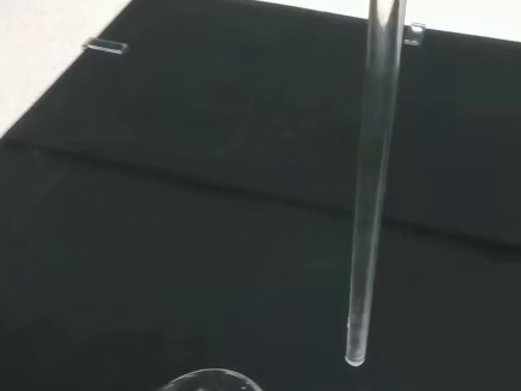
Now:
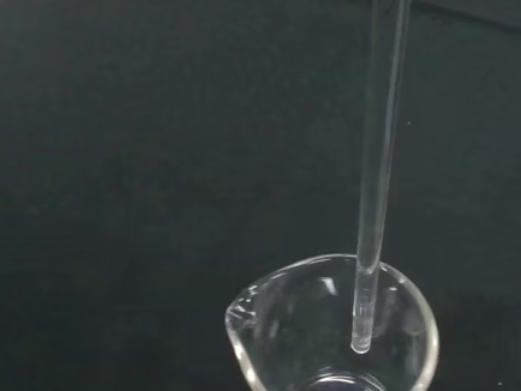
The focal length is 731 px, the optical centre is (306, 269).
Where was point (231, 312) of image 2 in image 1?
out of view
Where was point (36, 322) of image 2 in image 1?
out of view
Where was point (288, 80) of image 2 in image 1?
[171, 252]
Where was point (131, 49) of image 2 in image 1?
[49, 238]
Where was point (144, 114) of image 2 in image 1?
[63, 285]
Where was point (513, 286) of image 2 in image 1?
[337, 384]
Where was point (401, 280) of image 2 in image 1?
[248, 381]
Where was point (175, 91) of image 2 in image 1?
[86, 266]
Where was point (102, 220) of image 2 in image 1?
[35, 366]
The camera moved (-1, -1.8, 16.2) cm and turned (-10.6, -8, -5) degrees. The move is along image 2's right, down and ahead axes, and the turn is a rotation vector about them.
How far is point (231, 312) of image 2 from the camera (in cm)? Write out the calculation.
Match in image 1: out of view, so can't triangulate
Estimated depth: about 26.2 cm
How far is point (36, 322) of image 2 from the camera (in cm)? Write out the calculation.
Match in image 1: out of view, so can't triangulate
Estimated depth: about 36.8 cm
